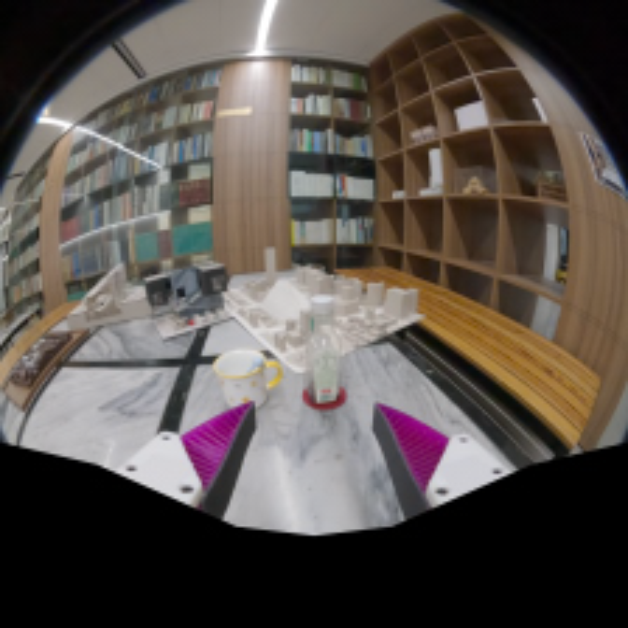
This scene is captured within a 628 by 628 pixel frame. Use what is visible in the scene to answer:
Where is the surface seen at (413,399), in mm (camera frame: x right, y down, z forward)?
(205, 178, 457)

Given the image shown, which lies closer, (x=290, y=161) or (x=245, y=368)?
(x=245, y=368)

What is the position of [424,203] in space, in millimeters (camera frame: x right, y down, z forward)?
(1011, -1009, 1923)

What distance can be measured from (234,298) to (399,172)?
2366mm

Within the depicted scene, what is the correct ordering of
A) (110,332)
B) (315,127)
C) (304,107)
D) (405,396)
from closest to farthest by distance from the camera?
(405,396) < (110,332) < (304,107) < (315,127)

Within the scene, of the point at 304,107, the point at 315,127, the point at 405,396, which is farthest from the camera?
the point at 315,127

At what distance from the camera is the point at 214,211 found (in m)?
2.083

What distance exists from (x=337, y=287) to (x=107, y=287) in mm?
1105

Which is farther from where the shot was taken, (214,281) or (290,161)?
(290,161)

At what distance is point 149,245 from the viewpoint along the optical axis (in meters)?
2.016

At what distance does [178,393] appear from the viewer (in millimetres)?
468

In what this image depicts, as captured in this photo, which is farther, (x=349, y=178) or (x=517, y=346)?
(x=349, y=178)

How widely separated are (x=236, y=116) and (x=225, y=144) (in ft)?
1.177

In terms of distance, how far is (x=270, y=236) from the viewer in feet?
7.578

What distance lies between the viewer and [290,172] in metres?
2.164

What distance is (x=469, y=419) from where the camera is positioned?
0.375 metres

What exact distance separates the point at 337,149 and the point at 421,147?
0.943m

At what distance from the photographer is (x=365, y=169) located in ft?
8.698

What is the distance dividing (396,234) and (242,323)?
234.2 cm

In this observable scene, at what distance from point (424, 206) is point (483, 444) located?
2.251 metres

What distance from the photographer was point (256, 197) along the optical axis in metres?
2.139

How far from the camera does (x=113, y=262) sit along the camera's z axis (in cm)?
193.8

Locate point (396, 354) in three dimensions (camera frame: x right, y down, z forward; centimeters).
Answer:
(22.1, 11.1, 63.0)
